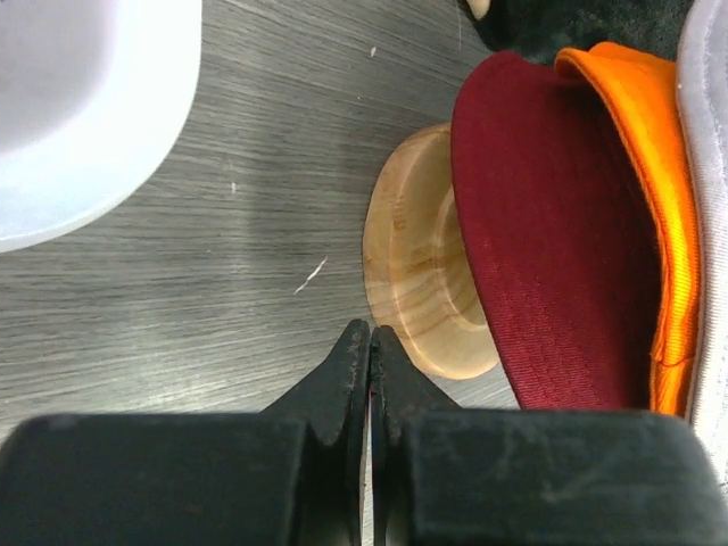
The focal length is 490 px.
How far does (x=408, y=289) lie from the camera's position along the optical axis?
0.847 feet

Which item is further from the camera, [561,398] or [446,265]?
[446,265]

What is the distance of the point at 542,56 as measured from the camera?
337mm

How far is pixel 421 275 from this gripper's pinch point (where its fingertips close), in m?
0.12

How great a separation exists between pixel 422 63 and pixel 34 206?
0.26 m

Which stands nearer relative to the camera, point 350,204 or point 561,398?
point 561,398

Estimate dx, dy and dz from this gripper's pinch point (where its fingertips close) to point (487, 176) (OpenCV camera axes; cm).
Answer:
(4.0, -5.0, 1.2)

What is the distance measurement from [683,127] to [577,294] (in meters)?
0.05

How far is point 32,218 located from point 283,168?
6.26 inches

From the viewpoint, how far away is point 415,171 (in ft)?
0.84

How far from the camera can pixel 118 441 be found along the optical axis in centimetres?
3.4

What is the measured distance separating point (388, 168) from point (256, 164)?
7.8 centimetres

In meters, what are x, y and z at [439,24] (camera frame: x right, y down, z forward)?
(0.046, -0.150, 0.296)

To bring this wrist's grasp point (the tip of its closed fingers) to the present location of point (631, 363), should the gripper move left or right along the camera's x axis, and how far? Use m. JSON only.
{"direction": "right", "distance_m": 0.073}

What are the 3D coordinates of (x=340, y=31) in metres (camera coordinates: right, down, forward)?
(-0.011, -0.120, 0.244)

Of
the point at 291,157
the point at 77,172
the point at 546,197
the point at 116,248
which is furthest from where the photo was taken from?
the point at 291,157

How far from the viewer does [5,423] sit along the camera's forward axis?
15.7 centimetres

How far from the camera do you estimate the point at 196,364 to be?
20.0 cm

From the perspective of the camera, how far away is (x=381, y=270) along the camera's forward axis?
10.02 inches

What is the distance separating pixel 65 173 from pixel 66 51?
2.4 centimetres

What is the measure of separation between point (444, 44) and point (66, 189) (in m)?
0.28

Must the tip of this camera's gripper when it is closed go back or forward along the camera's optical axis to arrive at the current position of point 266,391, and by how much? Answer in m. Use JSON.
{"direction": "forward", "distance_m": 0.074}

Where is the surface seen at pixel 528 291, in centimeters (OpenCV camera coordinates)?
(4.9, 0.6, 14.4)

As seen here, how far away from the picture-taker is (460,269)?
272 millimetres

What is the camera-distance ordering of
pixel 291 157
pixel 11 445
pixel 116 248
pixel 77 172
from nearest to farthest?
pixel 11 445 < pixel 77 172 < pixel 116 248 < pixel 291 157

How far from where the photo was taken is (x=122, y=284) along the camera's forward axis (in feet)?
0.59

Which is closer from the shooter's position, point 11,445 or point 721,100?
point 11,445
